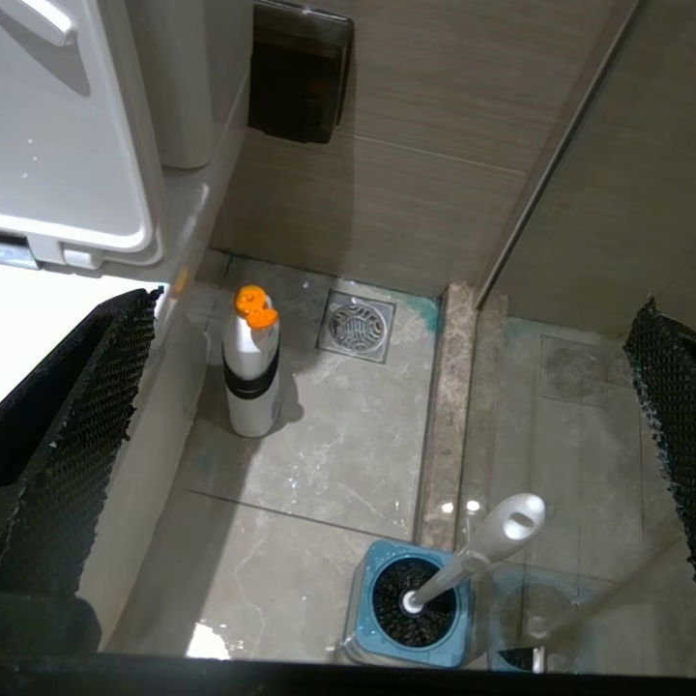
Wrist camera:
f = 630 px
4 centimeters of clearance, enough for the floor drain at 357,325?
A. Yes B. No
B.
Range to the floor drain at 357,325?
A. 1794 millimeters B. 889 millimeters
B.
